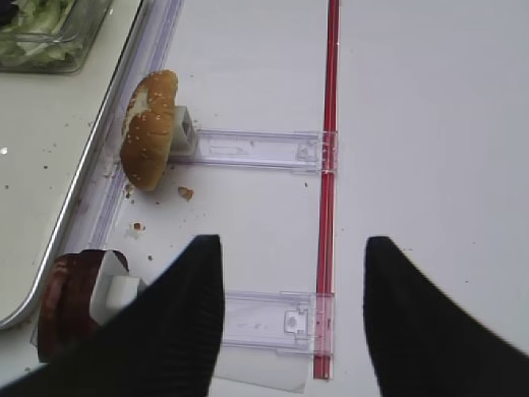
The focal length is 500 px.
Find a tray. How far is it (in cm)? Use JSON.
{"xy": [35, 126], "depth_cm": 42.0}
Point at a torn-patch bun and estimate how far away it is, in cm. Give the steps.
Pixel: (148, 126)
Endpoints: (140, 188), (155, 72)
Apparent size = sqrt((155 - 140)^2 + (188 - 72)^2) = 117 px
Physical size: about 8.4 cm
Distance from the camera = focal length * physical size / apparent size = 500 * 8.4 / 117 = 35.9 cm
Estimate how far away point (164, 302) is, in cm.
8.6
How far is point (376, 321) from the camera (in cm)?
10.3
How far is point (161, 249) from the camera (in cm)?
35.7
